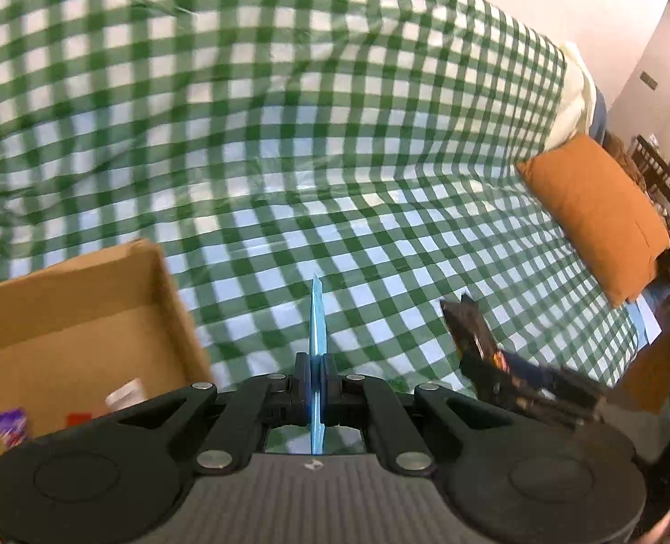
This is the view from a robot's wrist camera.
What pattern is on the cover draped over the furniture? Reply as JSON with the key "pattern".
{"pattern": "gingham check"}
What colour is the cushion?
The cushion is orange.
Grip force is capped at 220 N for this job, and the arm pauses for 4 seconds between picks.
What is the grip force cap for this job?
The grip force cap is 220 N.
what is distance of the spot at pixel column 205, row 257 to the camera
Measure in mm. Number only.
443
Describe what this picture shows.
A gripper is in front of a sofa-like surface draped in a checked cover, with an open box on one side, a cushion in the far corner and another dark gripper-like device nearby.
